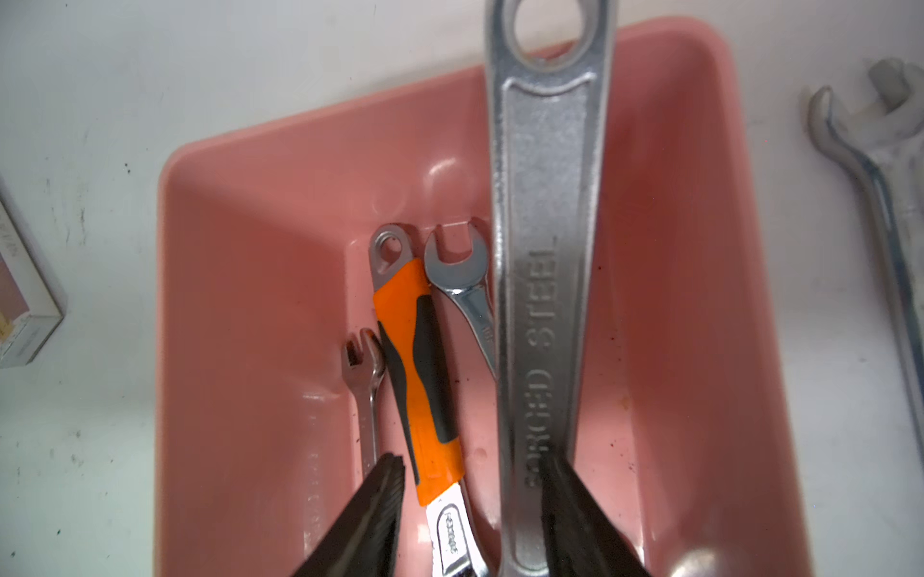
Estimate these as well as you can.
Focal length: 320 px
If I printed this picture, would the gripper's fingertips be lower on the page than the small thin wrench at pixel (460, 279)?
Yes.
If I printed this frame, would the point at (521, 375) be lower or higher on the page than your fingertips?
Higher.
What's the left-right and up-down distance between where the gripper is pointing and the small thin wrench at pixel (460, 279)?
Left by 2 mm, up by 21 mm.
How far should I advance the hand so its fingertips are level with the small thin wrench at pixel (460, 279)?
78 mm.
